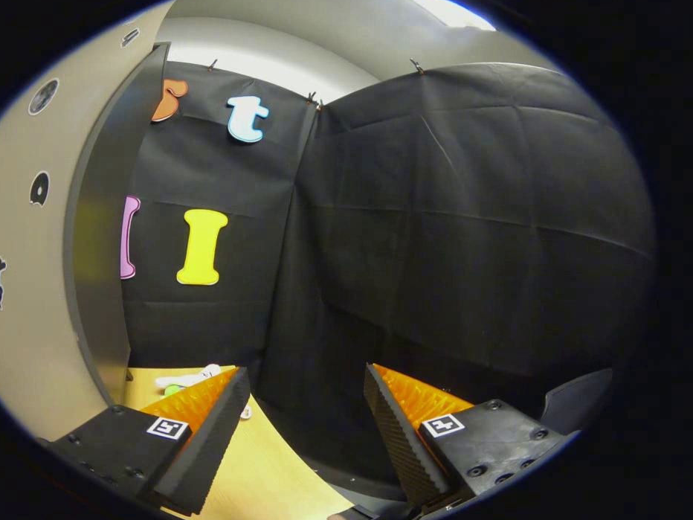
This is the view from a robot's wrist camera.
Query: Pixel (500, 313) is how far from the camera? [inches] Tell me briefly.
Result: It's 17.0 inches away.
Query: Checking: how far is pixel (132, 340) from my camera right now? [inches] Tell me briefly.
Result: It's 21.1 inches away.
Query: does pixel (343, 219) exceed 50 inches in distance from the camera
Reply YES or NO.
Result: NO
Query: What's the range from the camera to pixel (171, 143)? [inches] Tell me briefly.
Result: Roughly 21.2 inches from the viewpoint.
Query: What's the as-the-crow-flies distance from pixel (343, 219) to pixel (500, 313)? [inches] Tell me briefly.
Result: ~21.7 inches
